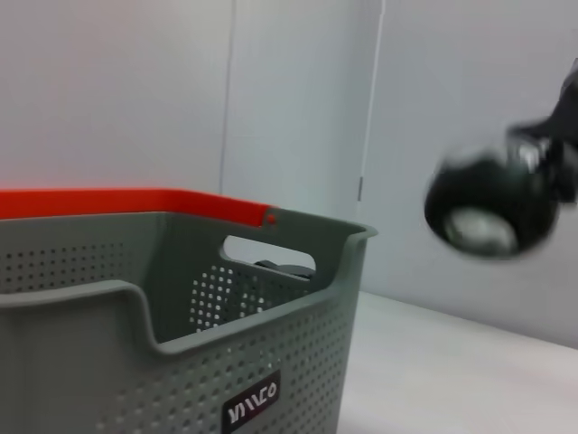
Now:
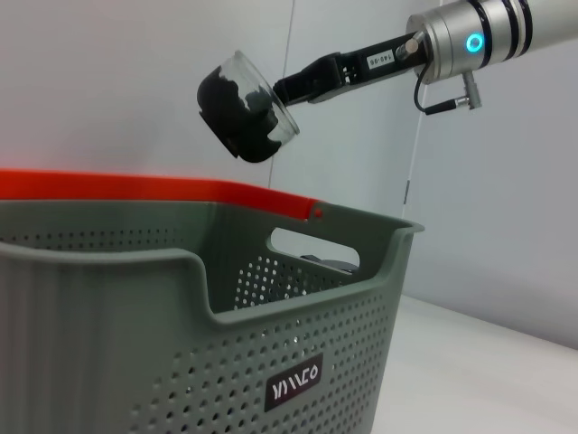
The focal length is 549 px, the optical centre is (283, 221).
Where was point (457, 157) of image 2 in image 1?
[408, 153]
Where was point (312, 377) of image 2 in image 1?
[270, 395]
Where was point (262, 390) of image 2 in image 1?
[218, 415]
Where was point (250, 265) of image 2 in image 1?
[204, 275]
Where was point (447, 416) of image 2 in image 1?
[409, 415]
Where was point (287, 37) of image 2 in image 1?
[232, 38]
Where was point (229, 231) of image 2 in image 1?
[181, 241]
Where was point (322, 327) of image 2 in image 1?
[278, 343]
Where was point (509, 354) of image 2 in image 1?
[467, 346]
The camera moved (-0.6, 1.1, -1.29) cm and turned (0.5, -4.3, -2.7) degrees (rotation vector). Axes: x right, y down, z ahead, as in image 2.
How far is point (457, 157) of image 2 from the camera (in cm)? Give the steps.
Match in image 1: (408, 153)
Lens distortion: small
Corrected for the turn = (408, 153) rotated by (-0.5, 4.3, 2.7) degrees = (455, 164)
Disparity in y = 164 - 157 = 7 px, too small to triangulate
Depth by eye: about 94.5 cm
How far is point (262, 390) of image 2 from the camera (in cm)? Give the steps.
Match in image 1: (218, 415)
Lens distortion: small
Corrected for the turn = (218, 415) rotated by (-0.5, 4.3, 2.7) degrees = (250, 417)
Disparity in y = 417 - 390 = 27 px
Pixels from centre = 417 - 221 = 196 px
Depth = (focal length * move down - pixels from centre * move ahead) / disparity = (549 * 1.1 - 196 * (-1.29)) / 27 = (603.9 - (-252.84)) / 27 = 856.74 / 27 = 31.7 cm
